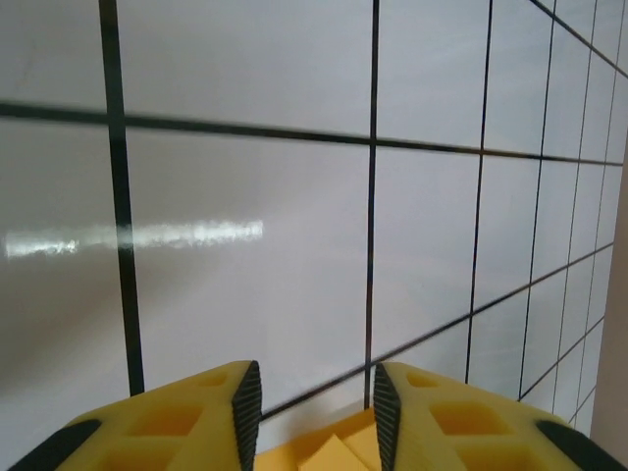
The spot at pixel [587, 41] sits 34 centimeters from the camera.
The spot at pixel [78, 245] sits 9 centimeters from the camera.
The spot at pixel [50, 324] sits 9 centimeters from the camera.
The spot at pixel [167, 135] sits 11 centimeters from the camera.
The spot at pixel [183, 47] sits 11 centimeters from the camera.
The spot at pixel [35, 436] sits 9 centimeters from the camera.
